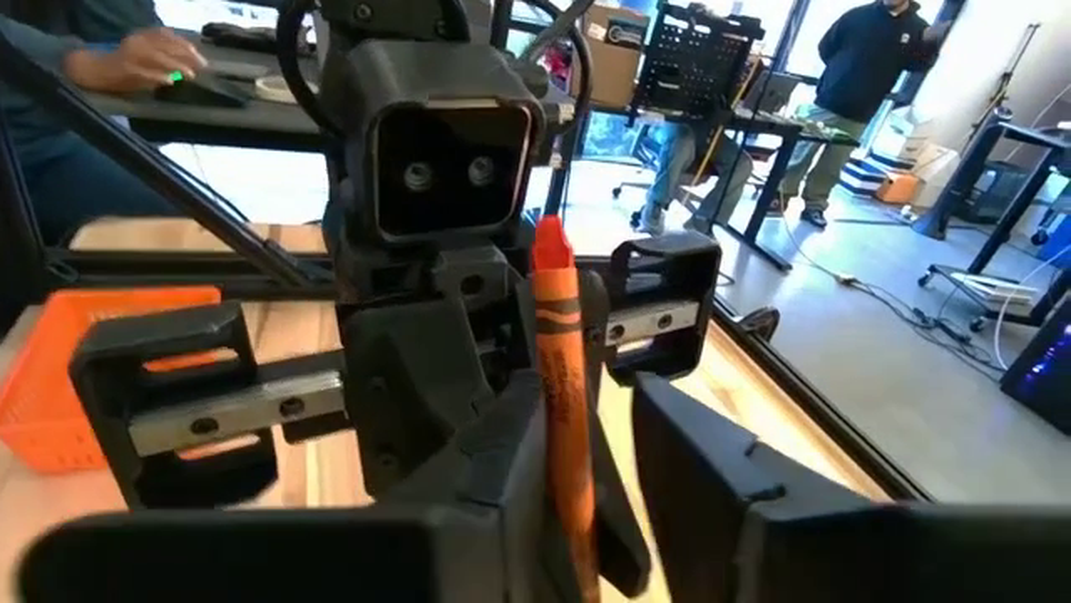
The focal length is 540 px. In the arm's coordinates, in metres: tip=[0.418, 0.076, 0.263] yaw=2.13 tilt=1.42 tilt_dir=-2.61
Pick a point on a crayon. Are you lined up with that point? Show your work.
Crayon: pixel (561, 394)
Spot straight below the gripper: (584, 440)
Error right in the image ~ -0.008 m
Error up in the image ~ -0.005 m (as if seen from straight overhead; perspective puts the point's pixel above the landing spot)
Image right, in the arm's axes = (cos(yaw), sin(yaw)) = (cos(2.13), sin(2.13)) = (-0.531, 0.848)
Image up, in the arm's axes = (-sin(yaw), cos(yaw)) = (-0.848, -0.531)
Move = error right * image right + error up * image up = -0.008 * (-0.531, 0.848) + (-0.005) * (-0.848, -0.531) = (0.008, -0.004) m
Goal = tip + move = (0.418, 0.076) + (0.008, -0.004) = (0.426, 0.072) m
Distance to move = sqrt(0.008**2 + (-0.004)**2) = 0.009 m
Lined up (within 0.02 m)? 0.009 < 0.02, so yes
